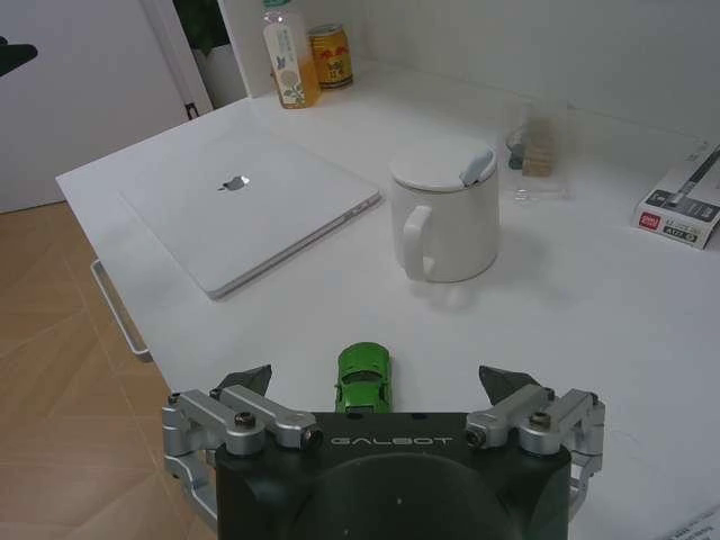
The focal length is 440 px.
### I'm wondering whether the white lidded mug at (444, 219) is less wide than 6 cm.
no

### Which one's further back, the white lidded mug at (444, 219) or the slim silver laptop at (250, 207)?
the slim silver laptop

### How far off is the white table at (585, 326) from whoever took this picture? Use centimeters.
32.7 cm

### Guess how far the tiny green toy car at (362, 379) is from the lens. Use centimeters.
29.9 cm

